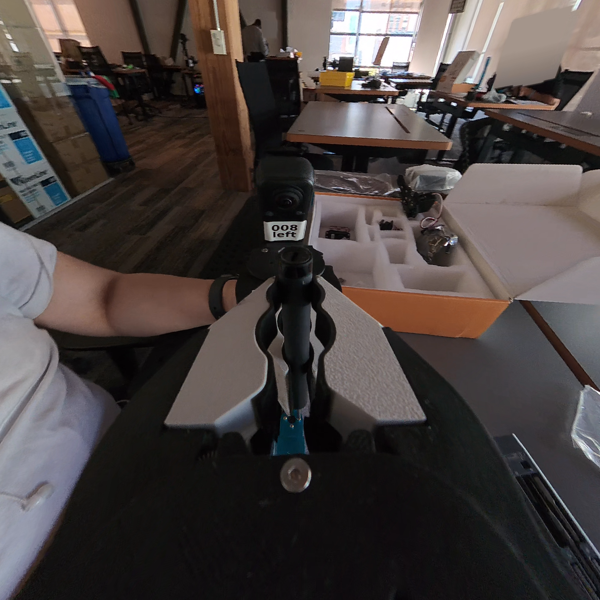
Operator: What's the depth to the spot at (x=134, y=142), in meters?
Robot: approx. 3.933 m
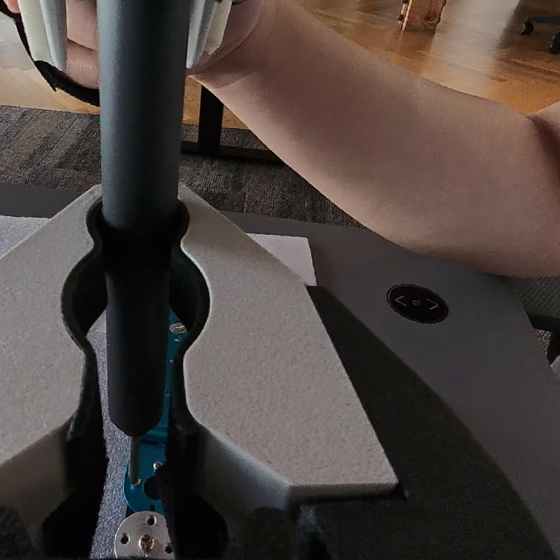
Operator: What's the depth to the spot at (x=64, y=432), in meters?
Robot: approx. 0.067 m
